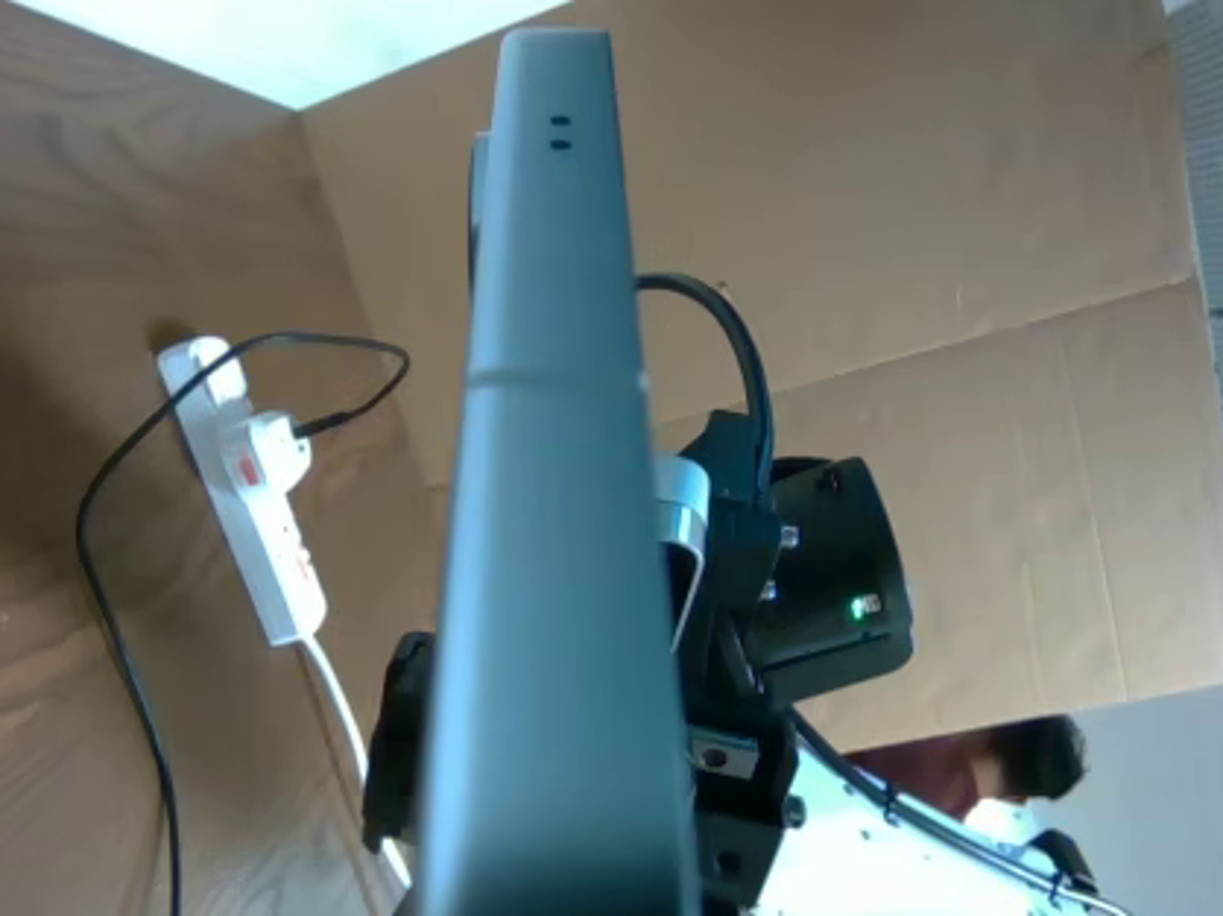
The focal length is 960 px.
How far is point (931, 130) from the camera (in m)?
0.86
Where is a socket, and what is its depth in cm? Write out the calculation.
Position in the image: (253, 504)
Endpoints: (203, 336), (321, 623)
Size in the image = sqrt((321 - 203)^2 + (623 - 336)^2) = 310 px
True size: about 20.5 cm
Distance = focal length * true size / size in the image = 960 * 20.5 / 310 = 63.5 cm
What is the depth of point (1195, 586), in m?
0.93
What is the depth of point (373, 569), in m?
0.85
